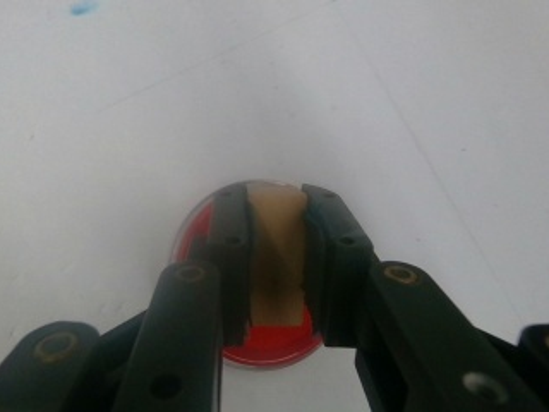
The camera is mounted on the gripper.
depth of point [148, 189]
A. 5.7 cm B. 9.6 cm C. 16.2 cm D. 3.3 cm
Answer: C. 16.2 cm
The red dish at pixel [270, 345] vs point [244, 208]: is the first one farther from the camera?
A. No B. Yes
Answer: B. Yes
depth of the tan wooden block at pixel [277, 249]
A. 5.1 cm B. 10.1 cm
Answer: B. 10.1 cm
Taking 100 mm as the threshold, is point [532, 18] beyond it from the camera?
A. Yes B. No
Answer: A. Yes
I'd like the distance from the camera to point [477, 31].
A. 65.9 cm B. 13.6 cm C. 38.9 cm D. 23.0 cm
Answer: D. 23.0 cm
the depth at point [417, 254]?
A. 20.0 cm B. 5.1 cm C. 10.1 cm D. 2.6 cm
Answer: A. 20.0 cm
